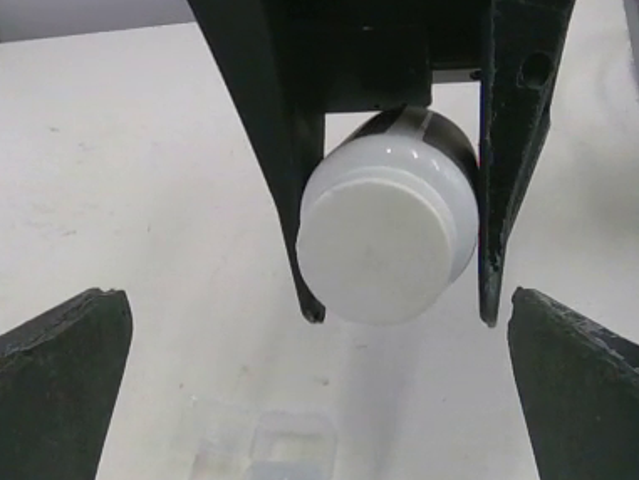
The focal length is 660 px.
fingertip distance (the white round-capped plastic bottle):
3.1 cm
